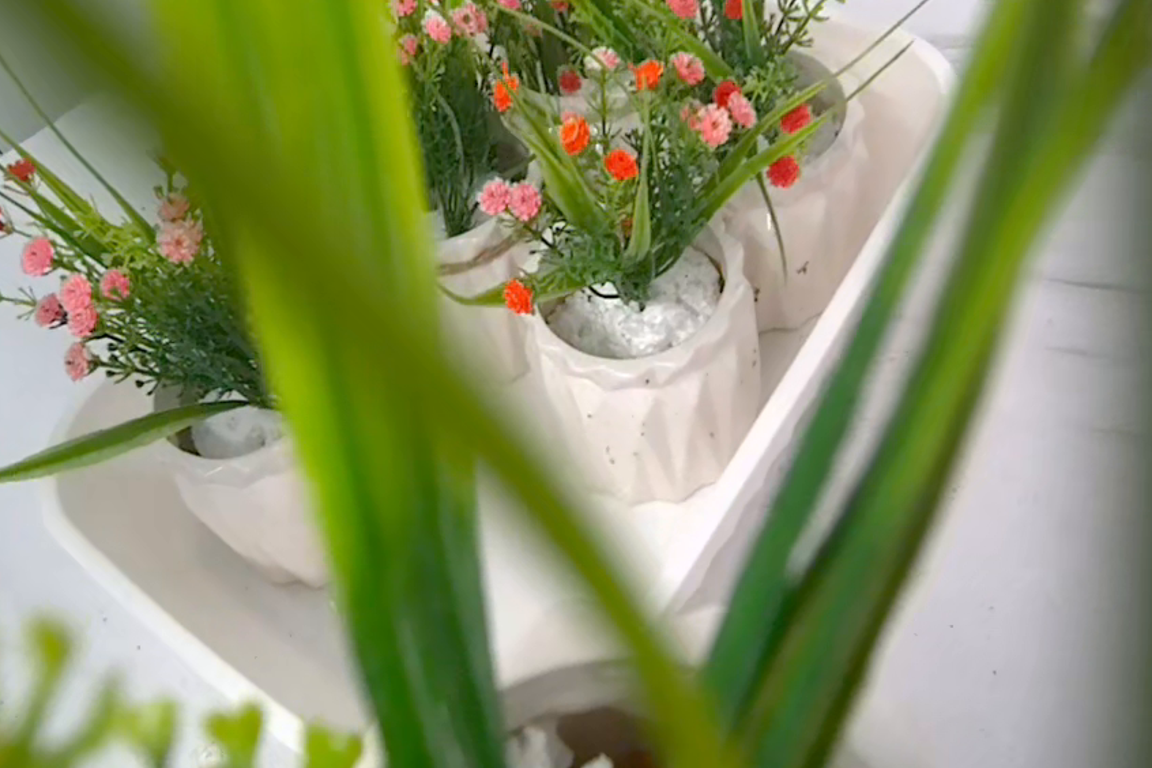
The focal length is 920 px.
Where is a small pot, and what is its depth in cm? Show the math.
Position in the image: (647, 418)
Endpoints: (557, 433), (757, 334)
Apparent size = √((757 - 557)² + (433 - 334)²) = 223 px
True size ≈ 8.2 cm
Distance = focal length × true size / apparent size = 920 × 8.2 / 223 = 33.8 cm
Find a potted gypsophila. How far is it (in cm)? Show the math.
Position in the image: (639, 294)
Endpoints: (578, 465), (668, 57)
Apparent size = √((668 - 578)² + (465 - 57)²) = 418 px
True size ≈ 14.8 cm
Distance = focal length × true size / apparent size = 920 × 14.8 / 418 = 32.6 cm
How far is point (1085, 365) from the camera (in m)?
0.37
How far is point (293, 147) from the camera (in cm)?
7.0
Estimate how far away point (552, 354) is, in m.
0.32
